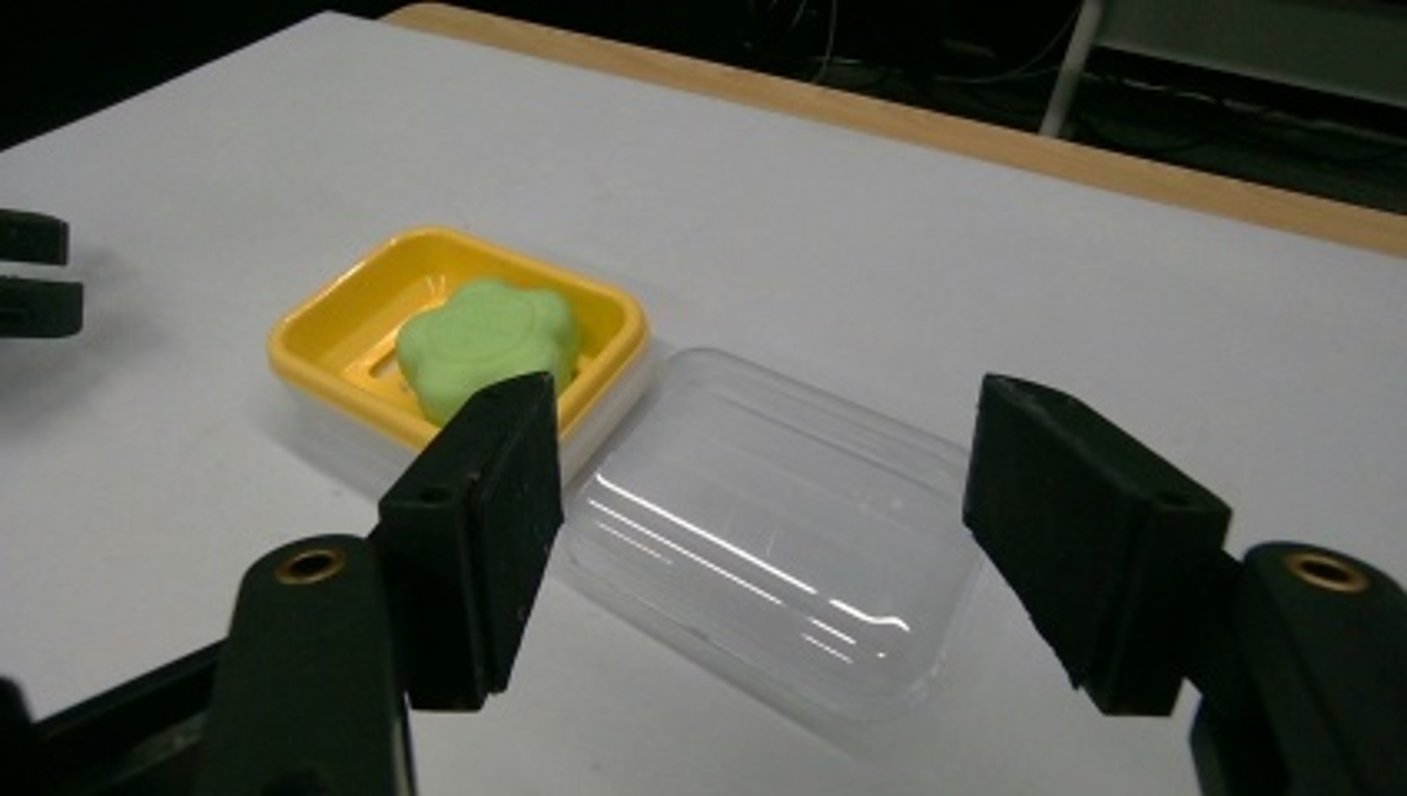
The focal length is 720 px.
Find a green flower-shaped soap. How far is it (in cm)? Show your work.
Pixel: (499, 336)
Edge pixels: (400, 367), (576, 321)
Size in pixels = sqrt((576 - 400)**2 + (367 - 321)**2) = 182 px
Actual size ~ 6.3 cm
Depth = focal length * actual size / size in pixels = 720 * 6.3 / 182 = 24.9 cm
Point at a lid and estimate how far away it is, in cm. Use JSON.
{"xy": [764, 535], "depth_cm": 24.4}
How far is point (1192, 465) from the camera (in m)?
0.255
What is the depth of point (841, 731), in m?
0.203
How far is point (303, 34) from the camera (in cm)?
54.8
